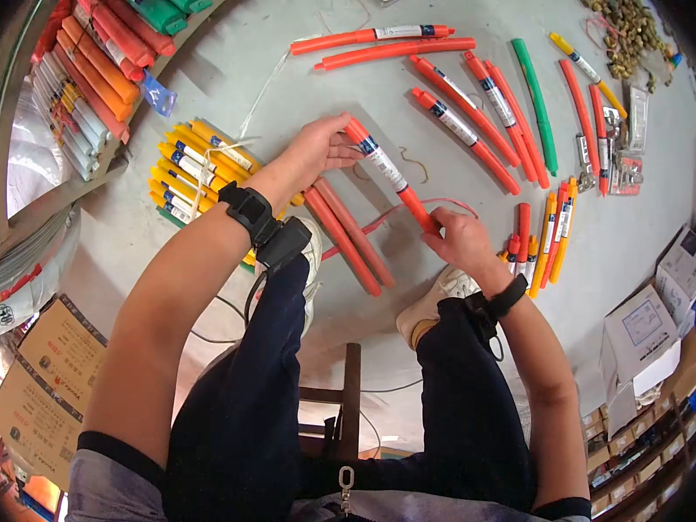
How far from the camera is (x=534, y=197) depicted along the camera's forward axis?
1.313 feet

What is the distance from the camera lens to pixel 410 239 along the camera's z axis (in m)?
0.457

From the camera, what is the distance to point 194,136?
33.5cm

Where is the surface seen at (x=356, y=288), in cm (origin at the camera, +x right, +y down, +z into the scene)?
(1.6, 5.4, 52.8)

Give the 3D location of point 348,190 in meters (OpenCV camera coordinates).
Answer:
(0.002, -0.112, 0.415)

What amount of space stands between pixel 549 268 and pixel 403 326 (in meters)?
0.347

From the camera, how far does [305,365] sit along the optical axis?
676mm

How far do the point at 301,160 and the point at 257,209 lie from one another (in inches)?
2.88

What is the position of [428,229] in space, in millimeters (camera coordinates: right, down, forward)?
(119, -47, 383)

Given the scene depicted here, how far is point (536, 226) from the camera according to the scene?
42.6 cm

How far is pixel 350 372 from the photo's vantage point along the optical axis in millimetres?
544

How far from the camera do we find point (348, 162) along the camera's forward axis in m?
0.343

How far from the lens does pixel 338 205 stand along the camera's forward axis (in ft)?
1.344

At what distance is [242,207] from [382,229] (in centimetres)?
26.8

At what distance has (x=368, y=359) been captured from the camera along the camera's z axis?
2.028 feet

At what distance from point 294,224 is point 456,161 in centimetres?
27.4

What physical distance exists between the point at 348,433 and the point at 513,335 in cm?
34.7
